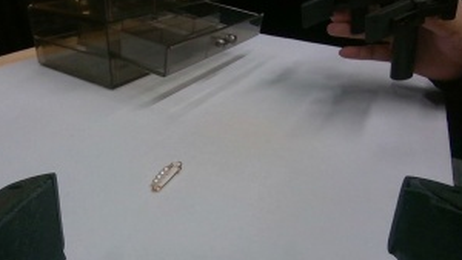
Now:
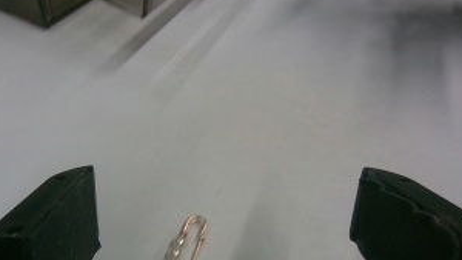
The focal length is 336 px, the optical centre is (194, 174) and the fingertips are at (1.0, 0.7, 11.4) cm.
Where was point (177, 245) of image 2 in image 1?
[164, 170]
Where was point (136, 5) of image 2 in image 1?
[160, 69]
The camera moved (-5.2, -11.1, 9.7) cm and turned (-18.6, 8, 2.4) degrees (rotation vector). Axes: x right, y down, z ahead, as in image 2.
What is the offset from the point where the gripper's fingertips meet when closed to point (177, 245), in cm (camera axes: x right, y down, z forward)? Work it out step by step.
In image 1: (164, 170)
Lens distortion: small
Corrected for the turn = (164, 170) rotated by (18.6, -8, -2.4) degrees = (110, 57)
Shift in y = 57 - 245 = -188 px
Pixels from centre = 57 - 174 = -117 px
Depth = (focal length · move down - pixels from centre · move ahead) / shift = (336 · (-11.1) - (-117) · 9.7) / (-188) = (-3729.6 - (-1134.9)) / (-188) = -2594.7 / (-188) = 13.8 cm
Right of the camera = (x - centre x) · depth / focal length = (177 - 194) · 13.8 / 336 = -0.7 cm
Down from the camera = (y - centre y) · depth / focal length = (245 - 174) · 13.8 / 336 = 2.9 cm
From the fingertips = (right, down, depth) - fingertips = (-0.7, 2.9, 13.8) - (1.0, 0.7, 11.4) = (-1.7, 2.2, 2.4) cm
Between the fingers? no
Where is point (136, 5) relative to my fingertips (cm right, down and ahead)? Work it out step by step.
In image 1: (160, 69)
Lens distortion: small
Corrected for the turn = (160, 69) rotated by (18.6, -8, -2.4) degrees = (92, -72)
Shift in y = -72 - 5 = -77 px
Pixels from centre = -72 - 174 = -246 px
Depth = (focal length · move down - pixels from centre · move ahead) / shift = (336 · (-11.1) - (-246) · 9.7) / (-77) = (-3729.6 - (-2386.2)) / (-77) = -1343.4 / (-77) = 17.4 cm
Right of the camera = (x - centre x) · depth / focal length = (136 - 194) · 17.4 / 336 = -3.0 cm
Down from the camera = (y - centre y) · depth / focal length = (5 - 174) · 17.4 / 336 = -8.8 cm
From the fingertips = (right, down, depth) - fingertips = (-3.0, -8.8, 17.4) - (1.0, 0.7, 11.4) = (-4.0, -9.5, 6.0) cm
Between the fingers? no
